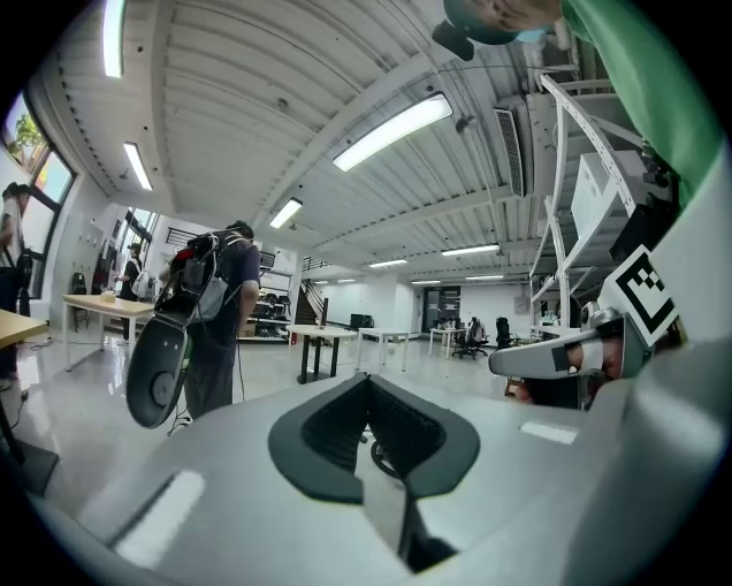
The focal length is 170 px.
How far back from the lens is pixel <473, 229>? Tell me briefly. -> Along the camera's viewing axis, pixel <473, 229> is 3161 mm out.
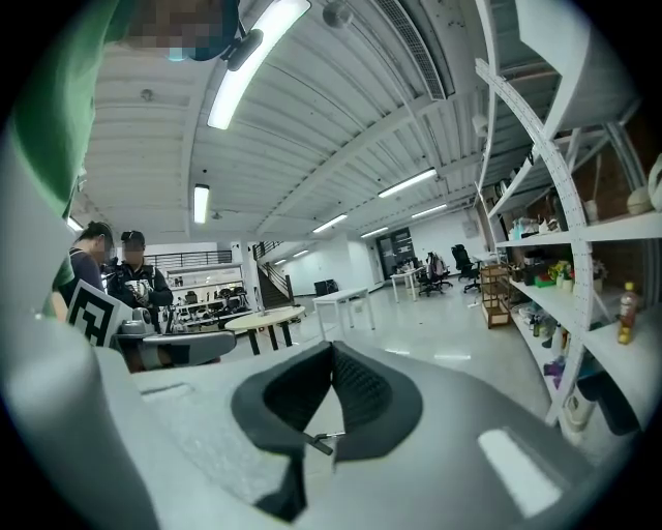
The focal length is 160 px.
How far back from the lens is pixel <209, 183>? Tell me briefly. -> Along the camera's viewing axis, pixel <209, 183> is 1977 mm out.
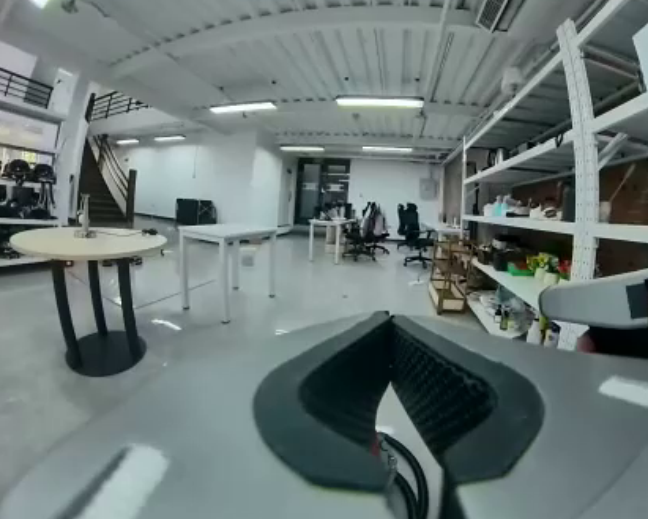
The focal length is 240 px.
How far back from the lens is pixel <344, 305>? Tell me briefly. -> Along the camera's viewing axis, pixel <344, 305> is 2625 mm out.
